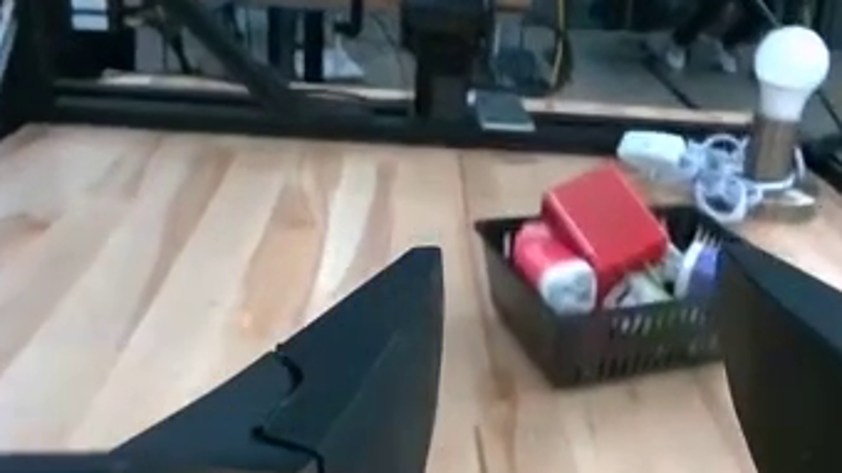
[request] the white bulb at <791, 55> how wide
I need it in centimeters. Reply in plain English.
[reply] To fit around the white bulb at <791, 55>, the fingers should spread 5.4 centimeters.
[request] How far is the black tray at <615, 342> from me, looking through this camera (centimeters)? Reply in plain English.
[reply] The black tray at <615, 342> has a depth from the camera of 40.4 centimeters.
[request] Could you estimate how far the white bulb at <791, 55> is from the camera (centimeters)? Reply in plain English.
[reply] The distance between the lens and the white bulb at <791, 55> is 65.1 centimeters.
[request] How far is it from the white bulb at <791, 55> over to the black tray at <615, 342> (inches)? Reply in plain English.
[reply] The direct distance between the white bulb at <791, 55> and the black tray at <615, 342> works out to 13.7 inches.
